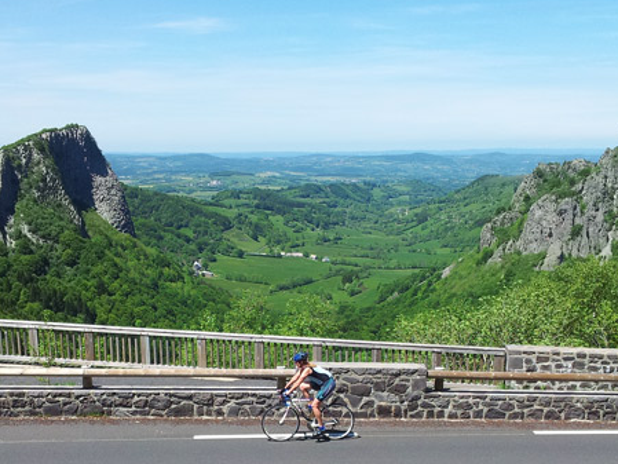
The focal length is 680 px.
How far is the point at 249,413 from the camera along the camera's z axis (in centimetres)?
1165

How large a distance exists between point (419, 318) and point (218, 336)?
15955 millimetres

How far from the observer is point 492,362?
50.5 feet

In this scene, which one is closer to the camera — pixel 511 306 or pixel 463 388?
pixel 463 388

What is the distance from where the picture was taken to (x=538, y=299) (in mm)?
25346

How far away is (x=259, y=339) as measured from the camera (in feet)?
49.0

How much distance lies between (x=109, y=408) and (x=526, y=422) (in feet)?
23.8

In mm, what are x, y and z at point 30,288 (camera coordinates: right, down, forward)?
(-31338, 6356, 76381)

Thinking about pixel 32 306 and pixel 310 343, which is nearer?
pixel 310 343

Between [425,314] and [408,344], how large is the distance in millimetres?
16326

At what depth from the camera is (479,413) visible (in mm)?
12043

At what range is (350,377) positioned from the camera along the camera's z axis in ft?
38.2

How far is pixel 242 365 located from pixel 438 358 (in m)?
4.37

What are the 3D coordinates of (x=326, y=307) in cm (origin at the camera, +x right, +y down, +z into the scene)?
(80, 342, 3094)

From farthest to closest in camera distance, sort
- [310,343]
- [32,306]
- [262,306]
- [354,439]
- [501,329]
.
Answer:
[32,306]
[262,306]
[501,329]
[310,343]
[354,439]

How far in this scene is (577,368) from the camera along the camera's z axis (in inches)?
551

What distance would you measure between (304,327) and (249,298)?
336 centimetres

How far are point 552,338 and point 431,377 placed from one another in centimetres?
1138

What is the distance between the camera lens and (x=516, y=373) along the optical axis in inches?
466

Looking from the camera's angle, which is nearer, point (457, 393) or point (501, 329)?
point (457, 393)

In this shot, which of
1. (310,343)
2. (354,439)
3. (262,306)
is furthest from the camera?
(262,306)

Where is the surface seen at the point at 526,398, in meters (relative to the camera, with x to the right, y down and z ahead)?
(3.82, 2.93, 12.09)

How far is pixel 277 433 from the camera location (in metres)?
11.1
